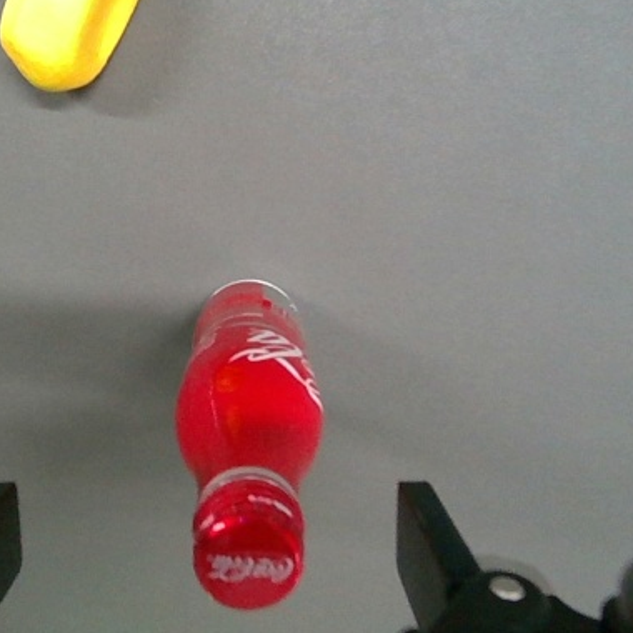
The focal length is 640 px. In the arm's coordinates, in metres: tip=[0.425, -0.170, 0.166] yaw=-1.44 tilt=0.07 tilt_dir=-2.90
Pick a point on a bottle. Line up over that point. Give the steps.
Bottle: pixel (249, 413)
Going straight down, the gripper lands at: (207, 432)
Offset right in the image ≈ 0.012 m
Offset up in the image ≈ 0.002 m
Image right, in the arm's axes = (cos(yaw), sin(yaw)) = (cos(-1.44), sin(-1.44)) = (0.130, -0.991)
Image up, in the arm's axes = (-sin(yaw), cos(yaw)) = (0.991, 0.130)
Move = offset right × image right + offset up × image up = 0.012 × (0.130, -0.991) + 0.002 × (0.991, 0.130) = (0.004, -0.012) m
Goal = tip + move = (0.425, -0.170) + (0.004, -0.012) = (0.429, -0.182) m
Length of the move = √(0.004² + (-0.012)²) = 0.013 m
Lined up before the move (within 0.02 m)? 0.013 < 0.02, so yes
